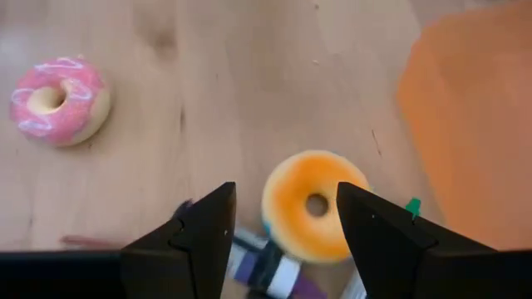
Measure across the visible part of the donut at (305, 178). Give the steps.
Actual span: about 7.8 cm
Edge pixels: (296, 256), (327, 152)
Span in the image = sqrt((327 - 296)^2 + (256 - 152)^2) = 109 px
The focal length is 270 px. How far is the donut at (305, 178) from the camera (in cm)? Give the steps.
Distance from the camera = focal length * actual span / span in the image = 270 * 7.8 / 109 = 19.3 cm
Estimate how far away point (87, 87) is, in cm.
22.9
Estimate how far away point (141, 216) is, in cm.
22.1
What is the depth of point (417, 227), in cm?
6.7
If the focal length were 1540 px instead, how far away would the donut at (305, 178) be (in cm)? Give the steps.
Distance from the camera = focal length * actual span / span in the image = 1540 * 7.8 / 109 = 110.2 cm
